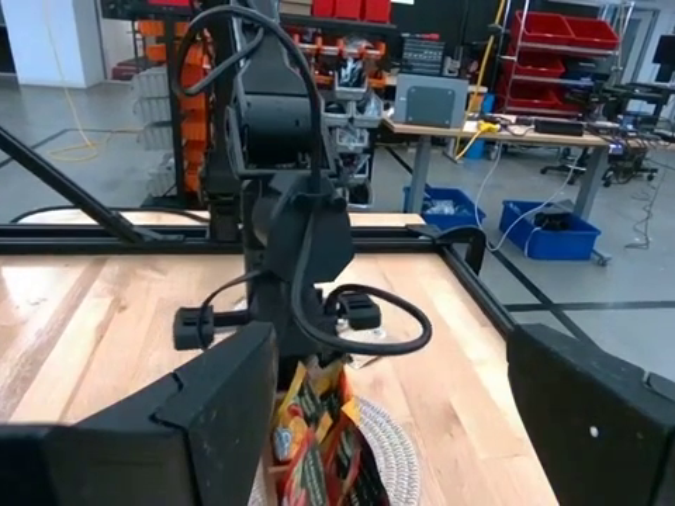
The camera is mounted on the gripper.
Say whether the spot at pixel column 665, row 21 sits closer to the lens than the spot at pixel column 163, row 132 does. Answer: Nope
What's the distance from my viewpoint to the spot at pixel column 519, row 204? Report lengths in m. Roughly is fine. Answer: 2.9 m
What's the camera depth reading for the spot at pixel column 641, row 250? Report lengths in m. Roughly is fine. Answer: 2.8 m
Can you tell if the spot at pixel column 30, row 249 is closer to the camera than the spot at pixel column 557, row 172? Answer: Yep
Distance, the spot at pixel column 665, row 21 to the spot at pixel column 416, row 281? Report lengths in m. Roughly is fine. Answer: 5.4 m
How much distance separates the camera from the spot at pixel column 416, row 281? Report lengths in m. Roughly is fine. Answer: 0.7 m
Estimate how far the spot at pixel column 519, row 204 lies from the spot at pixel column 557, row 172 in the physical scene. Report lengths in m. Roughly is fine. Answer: 1.6 m
